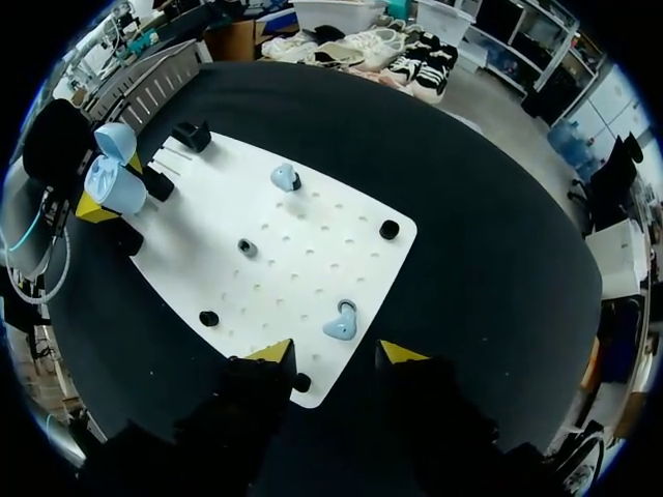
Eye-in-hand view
Q: Work out how far the spot at x=485, y=391 is from the camera's viewpoint. Answer in a sentence.
A: The estimated depth of the spot at x=485, y=391 from the camera is 135 mm.
Q: Find out if the white board near x=343, y=222 is farther than 120 mm from the camera
(yes/no)
A: Yes
Q: What distance is the spot at x=441, y=195 from the camera at? Answer in a sentence.
A: The spot at x=441, y=195 has a depth from the camera of 170 mm.
Q: How far away does the spot at x=325, y=281 sit from the point where this was shot? Answer in a sentence.
A: From the lens, the spot at x=325, y=281 is about 147 mm away.
Q: Which object has the greater depth, the spot at x=185, y=359 or the spot at x=437, y=152? Answer in a sentence.
A: Looking at the spot at x=185, y=359 and the spot at x=437, y=152, the one further back is the spot at x=437, y=152.
